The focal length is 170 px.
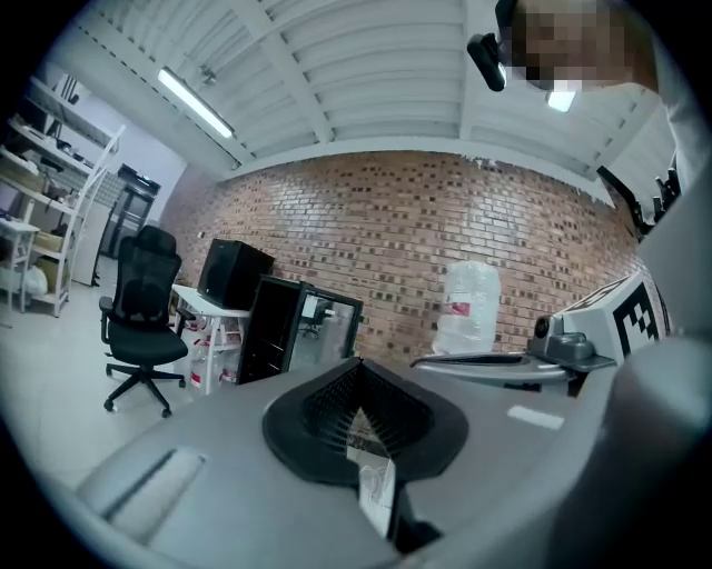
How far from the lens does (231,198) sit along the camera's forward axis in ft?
6.153

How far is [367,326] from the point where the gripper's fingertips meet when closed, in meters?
0.963

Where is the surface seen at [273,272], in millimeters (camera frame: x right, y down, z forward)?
(-725, -68, 1348)

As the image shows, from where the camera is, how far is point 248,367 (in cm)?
86.3

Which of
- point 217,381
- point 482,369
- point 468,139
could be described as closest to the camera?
point 482,369

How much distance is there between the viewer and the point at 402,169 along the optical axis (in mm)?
1218

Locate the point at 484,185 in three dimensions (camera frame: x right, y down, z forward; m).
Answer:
(0.973, -0.738, 1.004)

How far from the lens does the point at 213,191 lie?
2.187 m

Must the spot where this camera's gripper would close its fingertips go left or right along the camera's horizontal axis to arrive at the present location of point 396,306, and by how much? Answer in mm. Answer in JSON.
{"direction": "right", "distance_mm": 234}

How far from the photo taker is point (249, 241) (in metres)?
1.533

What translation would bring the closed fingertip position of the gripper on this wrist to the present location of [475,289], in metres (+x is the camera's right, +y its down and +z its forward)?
(0.479, -0.017, 0.501)

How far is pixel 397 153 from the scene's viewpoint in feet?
4.155

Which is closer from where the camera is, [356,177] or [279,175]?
[356,177]

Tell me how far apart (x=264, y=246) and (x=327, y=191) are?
2.549ft

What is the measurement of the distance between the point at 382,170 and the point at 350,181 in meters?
0.283

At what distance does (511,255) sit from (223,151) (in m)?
3.837

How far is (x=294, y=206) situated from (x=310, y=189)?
0.223 m

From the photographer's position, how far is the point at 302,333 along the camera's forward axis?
0.764 metres

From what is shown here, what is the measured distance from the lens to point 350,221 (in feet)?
4.056

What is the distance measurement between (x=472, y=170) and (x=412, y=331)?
4.399 feet

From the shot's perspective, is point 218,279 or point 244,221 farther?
point 244,221

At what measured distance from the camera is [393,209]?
1.163 m

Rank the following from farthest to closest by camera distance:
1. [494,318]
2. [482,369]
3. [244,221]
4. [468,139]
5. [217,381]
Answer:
[244,221] → [468,139] → [217,381] → [494,318] → [482,369]

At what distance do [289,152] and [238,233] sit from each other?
1.177 meters

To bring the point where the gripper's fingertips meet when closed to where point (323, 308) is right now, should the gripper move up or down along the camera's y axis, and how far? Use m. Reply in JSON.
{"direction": "down", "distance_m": 0.088}

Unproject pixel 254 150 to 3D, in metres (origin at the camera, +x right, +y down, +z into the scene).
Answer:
(-1.594, -2.013, 1.952)

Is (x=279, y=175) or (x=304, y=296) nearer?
(x=304, y=296)
